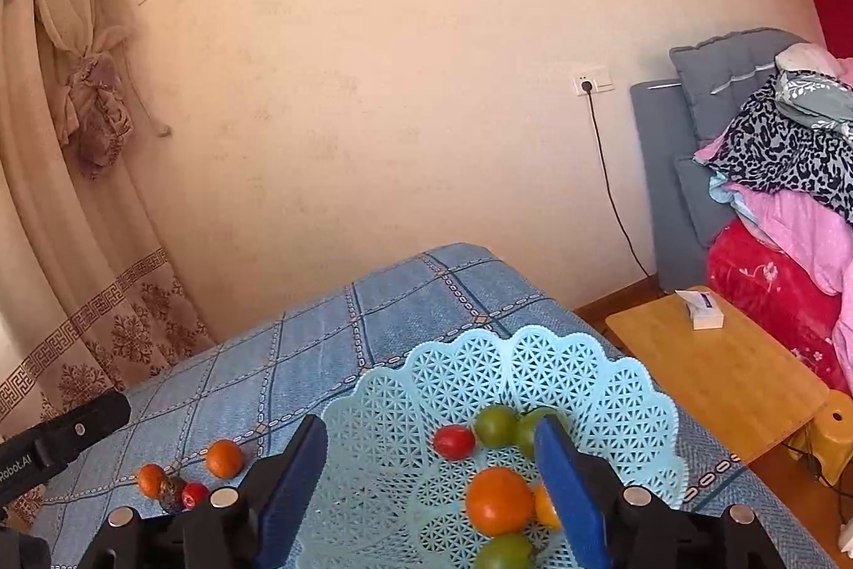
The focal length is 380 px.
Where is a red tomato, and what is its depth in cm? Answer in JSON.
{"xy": [454, 441], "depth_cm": 23.9}
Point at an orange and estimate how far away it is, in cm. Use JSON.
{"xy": [499, 500], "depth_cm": 18.0}
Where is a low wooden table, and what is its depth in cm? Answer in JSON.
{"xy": [725, 377], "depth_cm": 67.3}
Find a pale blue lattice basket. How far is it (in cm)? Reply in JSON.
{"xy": [494, 352], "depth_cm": 27.6}
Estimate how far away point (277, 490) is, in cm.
7.9
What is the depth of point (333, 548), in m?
0.176
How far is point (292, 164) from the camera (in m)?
1.030
